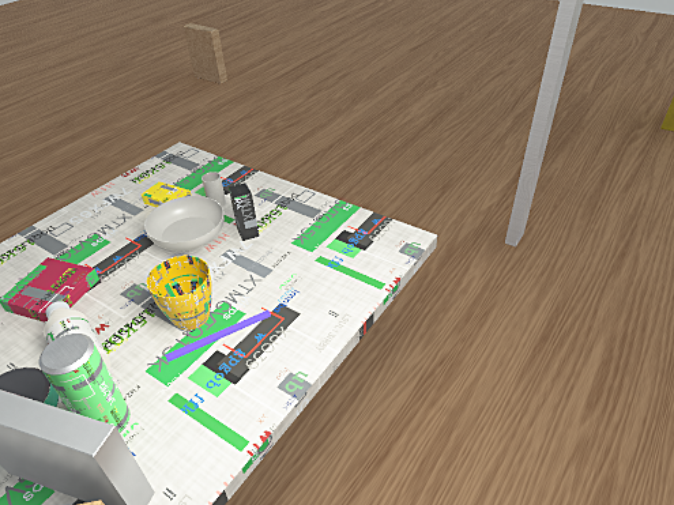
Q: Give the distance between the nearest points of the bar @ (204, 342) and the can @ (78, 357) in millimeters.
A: 74 millimetres
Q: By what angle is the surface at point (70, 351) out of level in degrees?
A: 0°
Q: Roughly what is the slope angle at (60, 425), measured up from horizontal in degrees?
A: 0°
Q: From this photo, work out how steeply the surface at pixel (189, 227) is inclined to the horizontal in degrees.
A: 0°
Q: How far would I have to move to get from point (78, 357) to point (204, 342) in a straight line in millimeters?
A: 195 millimetres
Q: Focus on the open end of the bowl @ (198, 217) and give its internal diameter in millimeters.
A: 125 millimetres
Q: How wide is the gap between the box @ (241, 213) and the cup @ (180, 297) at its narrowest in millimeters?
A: 133 millimetres
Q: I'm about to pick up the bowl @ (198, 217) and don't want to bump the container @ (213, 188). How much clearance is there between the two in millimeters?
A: 20 millimetres
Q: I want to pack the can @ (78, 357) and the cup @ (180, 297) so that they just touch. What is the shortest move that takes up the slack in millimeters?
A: 111 millimetres
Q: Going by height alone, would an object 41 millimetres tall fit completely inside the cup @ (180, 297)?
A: yes
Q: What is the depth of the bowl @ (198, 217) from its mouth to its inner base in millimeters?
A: 31 millimetres
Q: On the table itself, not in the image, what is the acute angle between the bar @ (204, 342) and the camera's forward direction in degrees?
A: 61°
